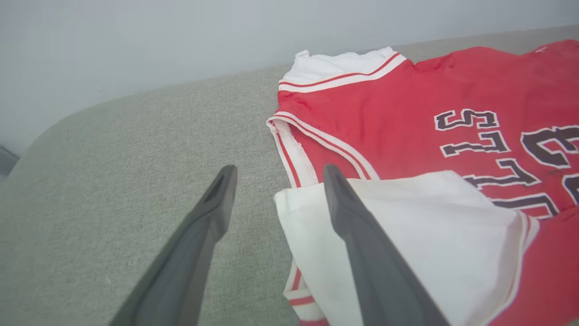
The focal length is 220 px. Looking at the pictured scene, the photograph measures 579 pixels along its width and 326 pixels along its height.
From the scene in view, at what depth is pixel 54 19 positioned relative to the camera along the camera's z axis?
0.351 m

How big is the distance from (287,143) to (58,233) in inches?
8.69

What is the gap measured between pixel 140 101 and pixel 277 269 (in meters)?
0.309

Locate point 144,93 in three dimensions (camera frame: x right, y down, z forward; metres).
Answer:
(-0.223, -0.094, 0.336)

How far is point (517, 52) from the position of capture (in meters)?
0.300

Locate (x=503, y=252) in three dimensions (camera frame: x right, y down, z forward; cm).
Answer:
(13.0, 6.0, 12.8)

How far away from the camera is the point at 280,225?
168mm

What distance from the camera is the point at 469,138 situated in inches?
7.91

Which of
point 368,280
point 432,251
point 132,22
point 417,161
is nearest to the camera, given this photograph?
point 368,280

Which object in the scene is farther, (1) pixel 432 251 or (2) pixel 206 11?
(2) pixel 206 11

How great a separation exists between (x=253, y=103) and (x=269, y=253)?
18.0 centimetres

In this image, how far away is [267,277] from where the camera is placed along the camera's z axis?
0.147 meters

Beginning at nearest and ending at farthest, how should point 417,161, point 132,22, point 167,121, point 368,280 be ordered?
point 368,280
point 417,161
point 167,121
point 132,22

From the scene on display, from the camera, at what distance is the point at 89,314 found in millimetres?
142

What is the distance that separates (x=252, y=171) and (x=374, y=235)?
0.483ft

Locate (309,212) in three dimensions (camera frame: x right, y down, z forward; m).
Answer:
(0.015, 0.043, 0.166)

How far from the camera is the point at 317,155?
8.05 inches

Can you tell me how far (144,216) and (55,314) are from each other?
0.285 ft

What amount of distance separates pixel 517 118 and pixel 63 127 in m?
0.555

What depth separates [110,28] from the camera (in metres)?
0.381

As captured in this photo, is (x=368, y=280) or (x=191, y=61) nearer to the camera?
(x=368, y=280)

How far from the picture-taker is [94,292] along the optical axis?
0.150m

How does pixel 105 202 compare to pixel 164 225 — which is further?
pixel 105 202
